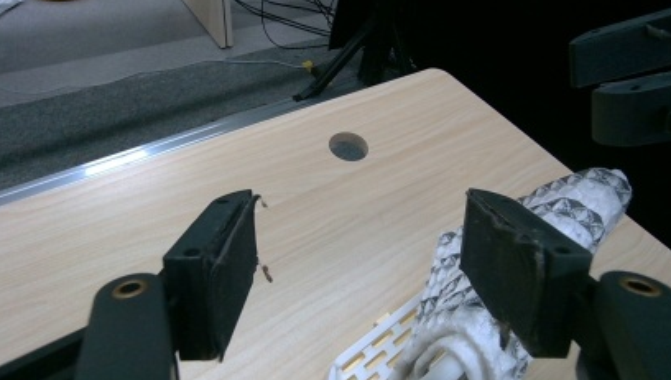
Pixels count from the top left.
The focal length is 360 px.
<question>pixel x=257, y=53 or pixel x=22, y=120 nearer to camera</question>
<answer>pixel x=22, y=120</answer>
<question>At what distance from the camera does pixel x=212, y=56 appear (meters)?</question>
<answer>1.542 m</answer>
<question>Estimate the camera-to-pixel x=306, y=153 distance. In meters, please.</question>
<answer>0.425 m</answer>
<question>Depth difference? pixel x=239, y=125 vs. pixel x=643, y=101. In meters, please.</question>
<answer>1.155 m</answer>
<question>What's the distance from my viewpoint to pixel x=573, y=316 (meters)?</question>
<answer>0.067 m</answer>
